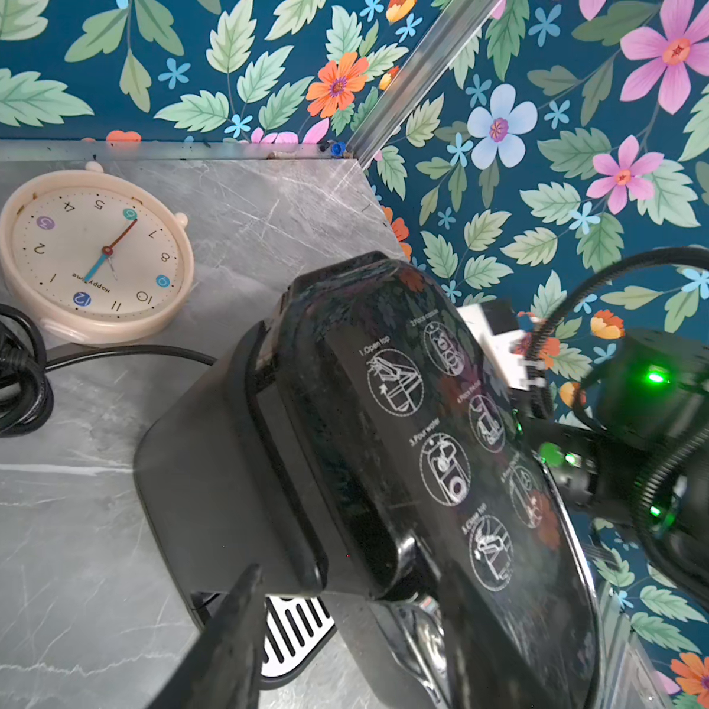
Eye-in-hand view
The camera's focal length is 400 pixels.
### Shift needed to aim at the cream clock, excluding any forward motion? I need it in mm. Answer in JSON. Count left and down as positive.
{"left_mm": 199, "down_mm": -17}

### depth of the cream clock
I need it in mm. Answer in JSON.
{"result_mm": 297}

